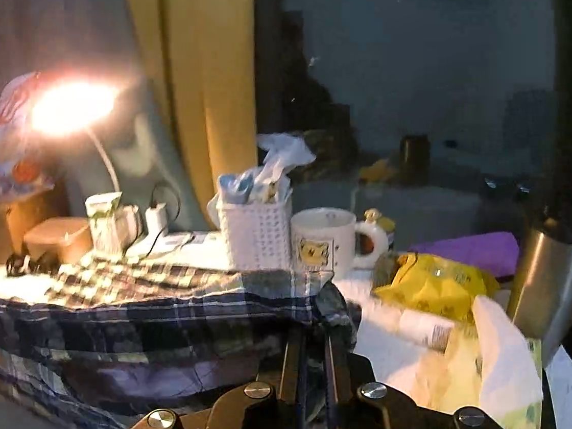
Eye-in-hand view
Question: Based on the image, is the mug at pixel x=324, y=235 less than 5.8cm across? Return a boolean.
Answer: false

Question: Where the white basket at pixel x=256, y=231 currently is, that's where the mug at pixel x=324, y=235 should go; what's the move in the camera's left/right, up/down and forward/back directions? No need to be exact.
Answer: left 10cm, then up 1cm, then forward 0cm

